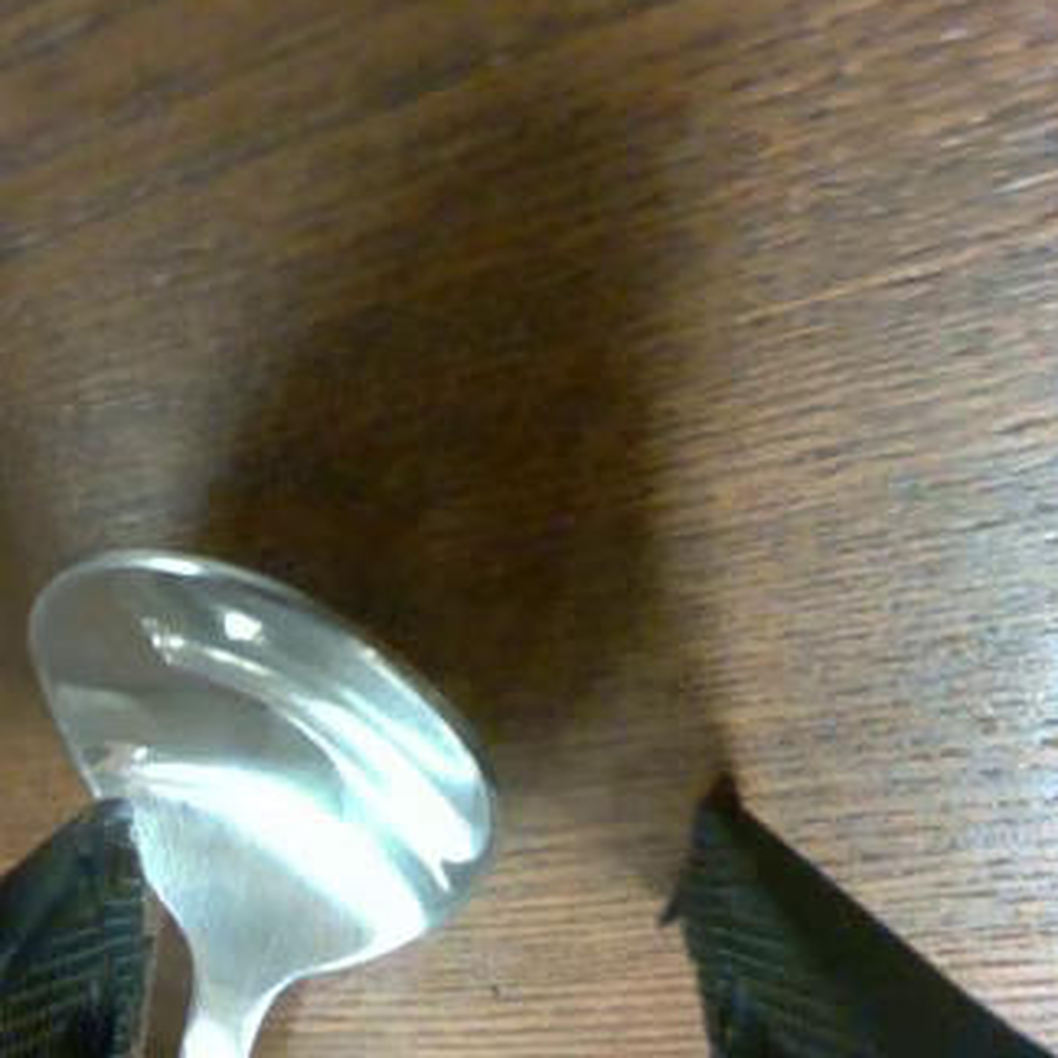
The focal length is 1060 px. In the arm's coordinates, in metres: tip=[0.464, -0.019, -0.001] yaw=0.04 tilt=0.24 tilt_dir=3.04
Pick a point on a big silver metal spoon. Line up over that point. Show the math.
Big silver metal spoon: pixel (292, 765)
Going straight down, the gripper lands at: (417, 823)
Gap right in the image ≈ -0.012 m
Gap up in the image ≈ 0.004 m
Image right, in the arm's axes = (cos(yaw), sin(yaw)) = (cos(0.04), sin(0.04)) = (0.999, 0.040)
Image up, in the arm's axes = (-sin(yaw), cos(yaw)) = (-0.040, 0.999)
Move = gap right · image right + gap up · image up = -0.012 · (0.999, 0.040) + 0.004 · (-0.040, 0.999) = (-0.012, 0.004) m
Goal = tip + move = (0.464, -0.019) + (-0.012, 0.004) = (0.452, -0.015) m
Length of the move = √((-0.012)² + 0.004²) = 0.013 m
Lined up already (within 0.02 m)? 0.013 < 0.02, so yes
